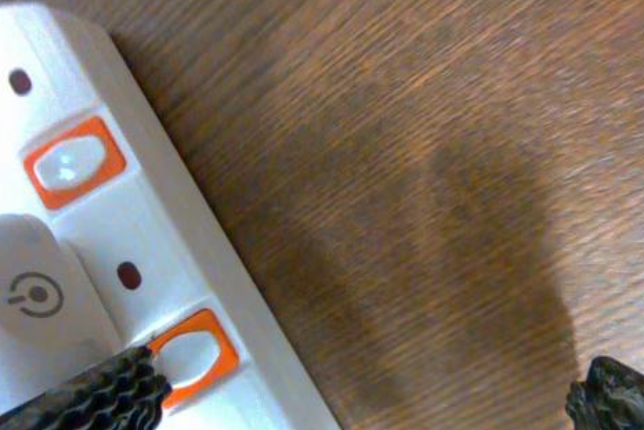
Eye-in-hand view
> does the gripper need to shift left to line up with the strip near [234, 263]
Yes
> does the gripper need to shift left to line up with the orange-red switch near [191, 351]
Yes
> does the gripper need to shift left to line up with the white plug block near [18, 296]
Yes
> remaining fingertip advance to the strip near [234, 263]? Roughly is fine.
0.03 m
